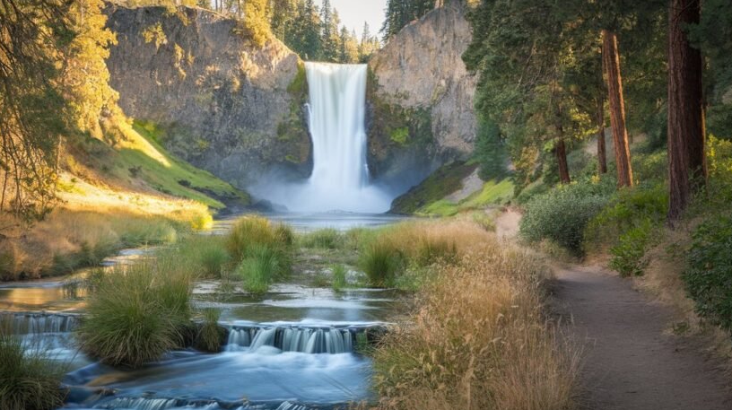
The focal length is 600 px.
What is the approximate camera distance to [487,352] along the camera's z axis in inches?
216

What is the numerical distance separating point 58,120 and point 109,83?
190 ft

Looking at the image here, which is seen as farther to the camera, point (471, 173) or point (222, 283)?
point (471, 173)

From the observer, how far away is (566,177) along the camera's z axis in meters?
28.2

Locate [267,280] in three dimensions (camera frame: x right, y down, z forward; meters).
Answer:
(-2.42, 1.84, 14.72)

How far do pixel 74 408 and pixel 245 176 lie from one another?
67611mm

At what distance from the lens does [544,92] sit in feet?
75.0

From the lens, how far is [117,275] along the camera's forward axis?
30.6ft

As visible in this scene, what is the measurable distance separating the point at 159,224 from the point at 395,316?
20.6 meters

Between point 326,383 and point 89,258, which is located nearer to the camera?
point 326,383

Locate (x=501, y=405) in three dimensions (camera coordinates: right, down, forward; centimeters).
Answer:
(98, 146, 451)

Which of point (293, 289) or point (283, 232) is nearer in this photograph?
point (293, 289)

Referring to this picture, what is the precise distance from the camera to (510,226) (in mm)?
28233

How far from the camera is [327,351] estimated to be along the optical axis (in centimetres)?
956

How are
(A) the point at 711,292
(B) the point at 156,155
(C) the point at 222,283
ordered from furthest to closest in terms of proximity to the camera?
(B) the point at 156,155
(C) the point at 222,283
(A) the point at 711,292

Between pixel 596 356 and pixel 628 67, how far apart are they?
55.8ft

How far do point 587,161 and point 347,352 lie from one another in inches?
1149

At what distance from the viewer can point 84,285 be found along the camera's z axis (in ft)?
44.7

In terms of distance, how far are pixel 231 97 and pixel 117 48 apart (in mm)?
14572

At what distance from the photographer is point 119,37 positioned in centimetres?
6972

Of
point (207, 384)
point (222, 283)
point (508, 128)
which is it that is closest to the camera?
point (207, 384)

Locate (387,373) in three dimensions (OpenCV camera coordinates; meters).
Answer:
(0.22, 1.71, 6.22)

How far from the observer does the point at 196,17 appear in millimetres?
71478
